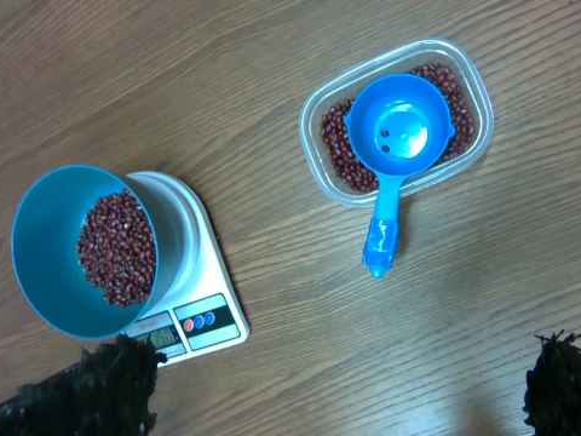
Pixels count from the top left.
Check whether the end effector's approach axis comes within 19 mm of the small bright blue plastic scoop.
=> No
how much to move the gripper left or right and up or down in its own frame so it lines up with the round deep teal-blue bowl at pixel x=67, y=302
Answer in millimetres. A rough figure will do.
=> Left by 295 mm / down by 180 mm
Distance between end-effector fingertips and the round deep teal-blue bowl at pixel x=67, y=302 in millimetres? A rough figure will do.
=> 432 mm
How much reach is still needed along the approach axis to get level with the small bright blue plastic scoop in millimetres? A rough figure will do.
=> 304 mm
